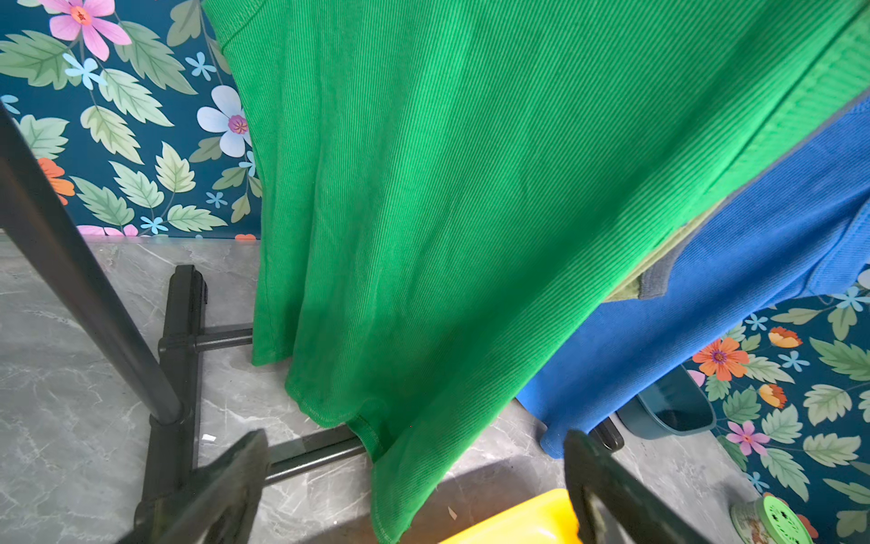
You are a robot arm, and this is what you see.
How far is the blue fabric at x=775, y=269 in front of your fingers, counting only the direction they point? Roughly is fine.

0.16 m.

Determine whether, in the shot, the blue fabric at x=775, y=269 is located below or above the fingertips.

Above.

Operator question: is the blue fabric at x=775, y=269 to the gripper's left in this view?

No.

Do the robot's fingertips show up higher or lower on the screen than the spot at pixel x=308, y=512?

Higher.

